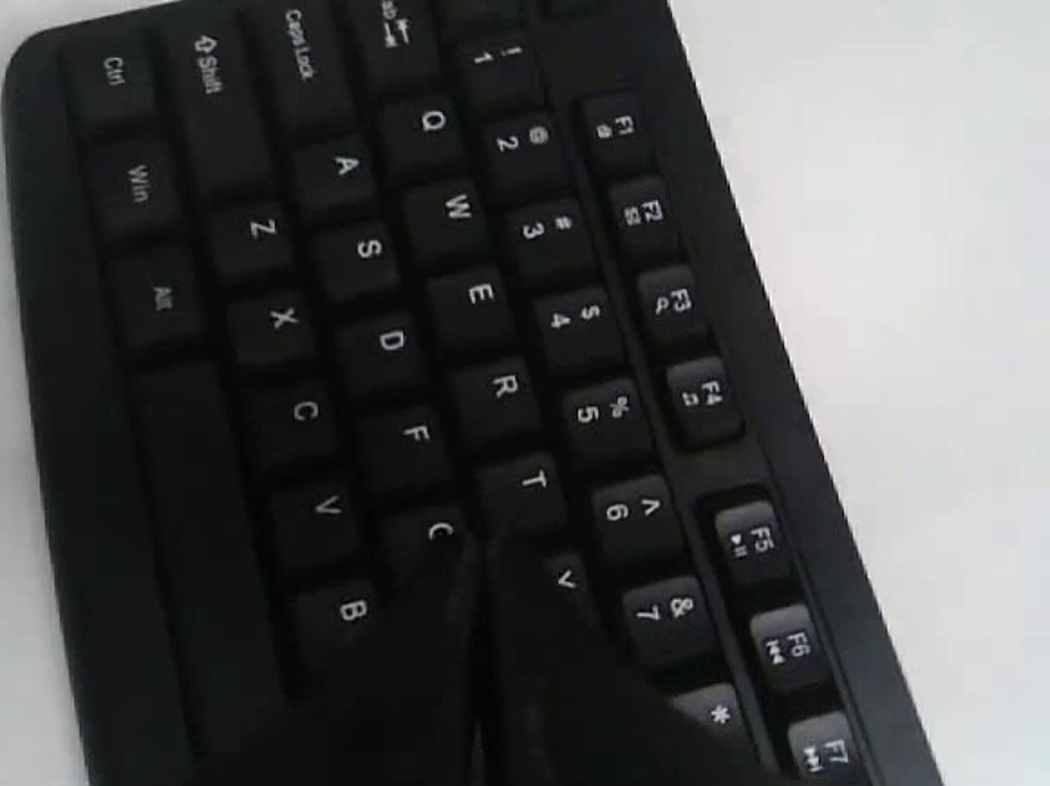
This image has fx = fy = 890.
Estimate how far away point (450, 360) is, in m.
0.173
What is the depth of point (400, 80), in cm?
18.5
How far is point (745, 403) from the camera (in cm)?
17.4
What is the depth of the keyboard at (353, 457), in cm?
17.2
